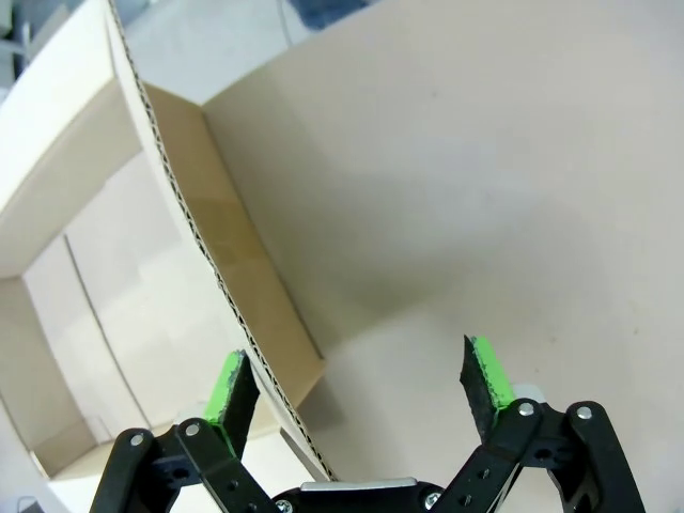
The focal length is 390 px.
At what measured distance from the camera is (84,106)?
20.4 centimetres

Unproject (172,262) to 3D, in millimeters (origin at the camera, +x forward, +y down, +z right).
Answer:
(328, -2, -158)

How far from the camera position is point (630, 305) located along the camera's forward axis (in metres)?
0.254

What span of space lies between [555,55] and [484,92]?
0.075m

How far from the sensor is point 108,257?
34.9cm

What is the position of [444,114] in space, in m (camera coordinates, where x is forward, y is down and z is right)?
(0.276, -0.114, 0.074)

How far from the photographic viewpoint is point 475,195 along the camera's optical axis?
27.6 centimetres

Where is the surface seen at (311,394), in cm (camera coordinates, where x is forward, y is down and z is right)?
(31.6, 11.1, -3.0)

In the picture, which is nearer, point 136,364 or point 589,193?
point 589,193

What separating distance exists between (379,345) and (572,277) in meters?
0.161

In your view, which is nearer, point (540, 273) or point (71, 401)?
point (540, 273)

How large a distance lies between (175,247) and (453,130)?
25.5cm

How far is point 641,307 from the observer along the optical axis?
251mm

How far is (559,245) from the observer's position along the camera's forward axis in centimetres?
26.5

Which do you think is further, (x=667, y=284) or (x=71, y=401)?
(x=71, y=401)

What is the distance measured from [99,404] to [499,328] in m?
0.438

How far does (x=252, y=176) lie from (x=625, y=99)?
0.323 meters

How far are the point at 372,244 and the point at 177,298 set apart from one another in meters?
0.183

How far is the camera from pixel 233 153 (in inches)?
12.36

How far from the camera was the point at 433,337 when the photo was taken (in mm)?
291

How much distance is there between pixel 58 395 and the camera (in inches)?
14.17
